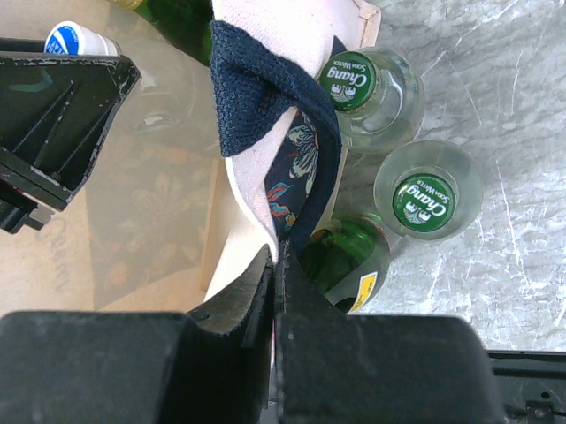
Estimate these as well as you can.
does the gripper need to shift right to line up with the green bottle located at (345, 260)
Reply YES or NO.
YES.

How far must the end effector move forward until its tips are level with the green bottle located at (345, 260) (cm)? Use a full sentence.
Looking down the gripper's axis, the fingertips are behind the green bottle located at (345, 260) by 4.6 cm.

